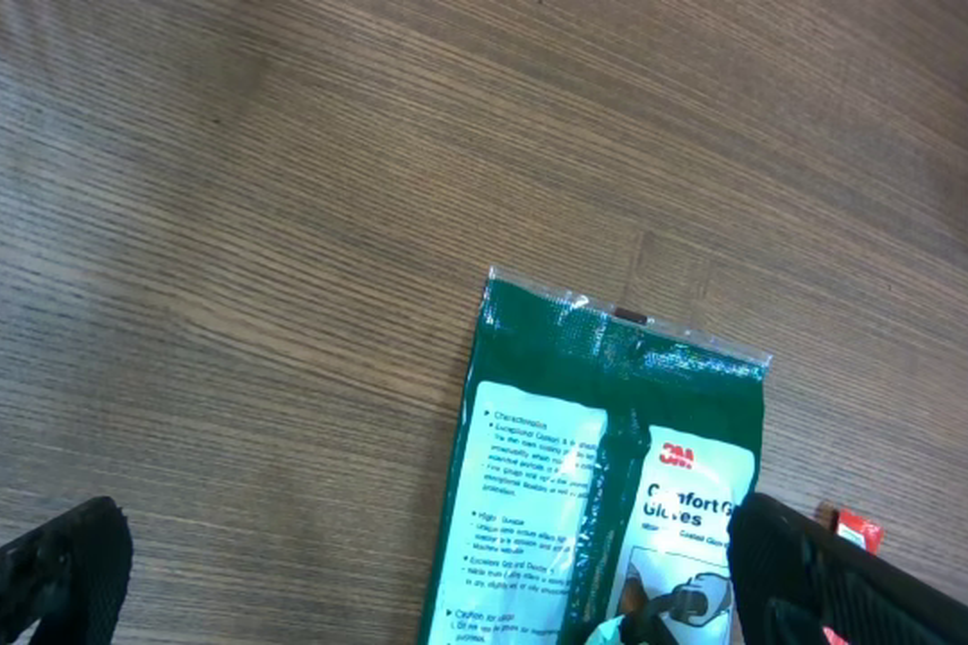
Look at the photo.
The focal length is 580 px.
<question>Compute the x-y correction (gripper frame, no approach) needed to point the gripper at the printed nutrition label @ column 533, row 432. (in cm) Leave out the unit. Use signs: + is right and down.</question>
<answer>3.7, 5.6</answer>
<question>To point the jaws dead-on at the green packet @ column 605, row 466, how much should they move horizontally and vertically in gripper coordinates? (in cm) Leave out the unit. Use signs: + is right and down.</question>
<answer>6.5, 7.2</answer>
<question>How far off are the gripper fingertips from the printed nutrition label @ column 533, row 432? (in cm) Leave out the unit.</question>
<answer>12.2</answer>
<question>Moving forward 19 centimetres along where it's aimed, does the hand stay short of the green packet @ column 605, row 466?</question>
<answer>No</answer>
